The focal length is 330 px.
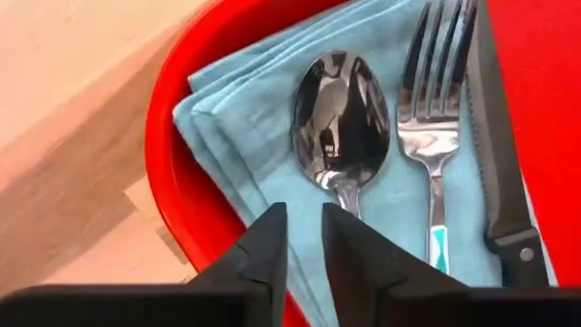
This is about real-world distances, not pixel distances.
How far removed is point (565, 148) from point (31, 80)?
0.246 metres

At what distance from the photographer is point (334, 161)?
0.457 feet

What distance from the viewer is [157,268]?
0.504ft

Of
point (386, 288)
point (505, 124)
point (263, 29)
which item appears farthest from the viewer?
point (505, 124)

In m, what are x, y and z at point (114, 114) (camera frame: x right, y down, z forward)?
(-0.075, -0.021, 0.138)

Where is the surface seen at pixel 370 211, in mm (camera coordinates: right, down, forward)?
(36, 22, 151)

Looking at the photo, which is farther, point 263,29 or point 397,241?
point 397,241

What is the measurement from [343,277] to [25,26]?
0.152 m

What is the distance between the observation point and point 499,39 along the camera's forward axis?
5.98 inches

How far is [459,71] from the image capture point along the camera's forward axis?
14.5 cm

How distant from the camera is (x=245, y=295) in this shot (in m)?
0.035

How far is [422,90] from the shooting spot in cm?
14.6

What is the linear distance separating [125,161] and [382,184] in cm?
11.4

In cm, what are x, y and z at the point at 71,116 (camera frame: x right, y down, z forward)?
(-9.3, -2.0, 13.6)

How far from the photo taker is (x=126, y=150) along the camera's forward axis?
14.2 cm

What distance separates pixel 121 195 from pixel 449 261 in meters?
0.155

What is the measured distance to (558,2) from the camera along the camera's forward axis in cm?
15.2

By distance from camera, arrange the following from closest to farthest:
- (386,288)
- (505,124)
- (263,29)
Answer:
(386,288) < (263,29) < (505,124)

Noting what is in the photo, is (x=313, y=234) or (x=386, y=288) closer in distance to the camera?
(x=386, y=288)

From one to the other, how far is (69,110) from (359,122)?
122mm

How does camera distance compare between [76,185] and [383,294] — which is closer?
[383,294]

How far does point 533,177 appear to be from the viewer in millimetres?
169

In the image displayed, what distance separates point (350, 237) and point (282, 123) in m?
0.070
